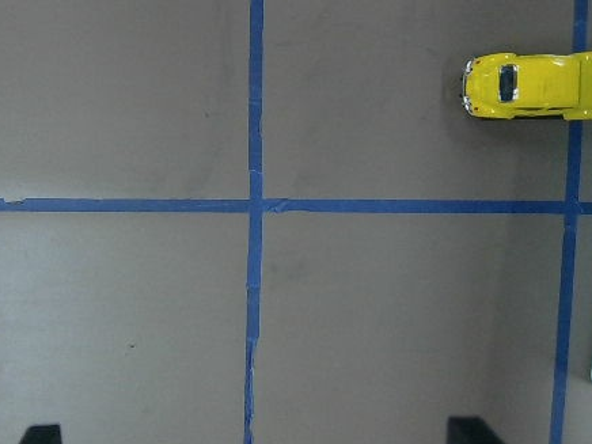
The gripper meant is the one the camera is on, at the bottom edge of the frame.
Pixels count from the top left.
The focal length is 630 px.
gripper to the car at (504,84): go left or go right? right
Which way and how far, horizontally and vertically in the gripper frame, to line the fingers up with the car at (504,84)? right by 19.6 centimeters / up by 11.7 centimeters
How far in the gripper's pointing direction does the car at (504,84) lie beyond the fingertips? roughly 28.8 centimeters
